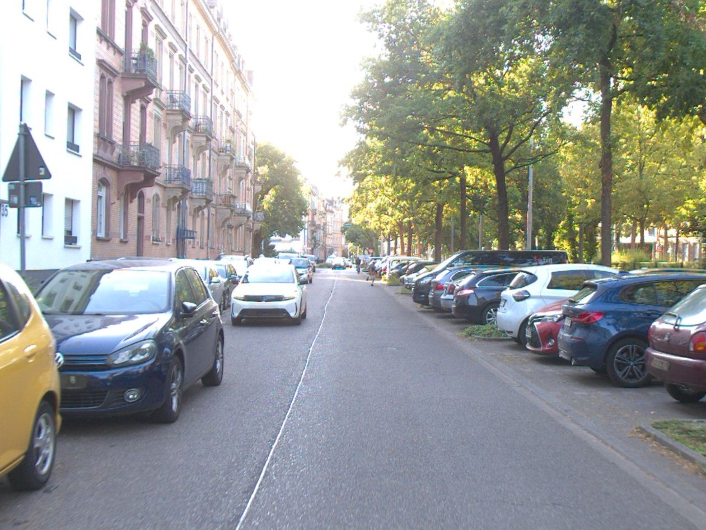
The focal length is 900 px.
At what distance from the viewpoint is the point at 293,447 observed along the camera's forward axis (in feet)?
24.8

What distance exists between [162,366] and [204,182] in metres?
47.6

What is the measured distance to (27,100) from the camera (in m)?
26.7

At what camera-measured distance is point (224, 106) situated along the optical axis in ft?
225

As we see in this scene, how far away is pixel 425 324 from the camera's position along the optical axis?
2476cm

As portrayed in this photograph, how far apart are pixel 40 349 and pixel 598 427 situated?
5.36 m

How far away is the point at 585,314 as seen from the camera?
39.0 ft

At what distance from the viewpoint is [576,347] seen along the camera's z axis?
39.1ft

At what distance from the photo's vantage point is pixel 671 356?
31.6 ft

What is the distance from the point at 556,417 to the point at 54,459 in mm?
5148

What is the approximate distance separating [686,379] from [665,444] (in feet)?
6.12

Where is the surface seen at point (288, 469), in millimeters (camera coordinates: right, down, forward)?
(-477, 1459, 6821)

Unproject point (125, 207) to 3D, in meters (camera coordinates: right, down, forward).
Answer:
(-9.65, -2.35, 39.16)

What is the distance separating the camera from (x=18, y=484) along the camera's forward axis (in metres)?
6.06

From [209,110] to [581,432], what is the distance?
54915 mm

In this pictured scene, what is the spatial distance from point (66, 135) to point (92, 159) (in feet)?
10.3

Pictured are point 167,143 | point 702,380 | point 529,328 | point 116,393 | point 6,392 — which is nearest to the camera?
point 6,392

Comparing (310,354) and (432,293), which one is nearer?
(310,354)

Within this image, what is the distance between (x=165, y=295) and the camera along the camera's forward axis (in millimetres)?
10108

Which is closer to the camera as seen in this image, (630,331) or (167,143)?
(630,331)

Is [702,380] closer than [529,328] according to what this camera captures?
Yes

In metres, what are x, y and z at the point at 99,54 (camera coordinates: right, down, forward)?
(-9.32, -7.38, 34.02)

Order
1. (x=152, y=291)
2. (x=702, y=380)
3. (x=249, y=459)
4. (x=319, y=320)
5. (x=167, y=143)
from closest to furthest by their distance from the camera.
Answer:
(x=249, y=459) < (x=702, y=380) < (x=152, y=291) < (x=319, y=320) < (x=167, y=143)
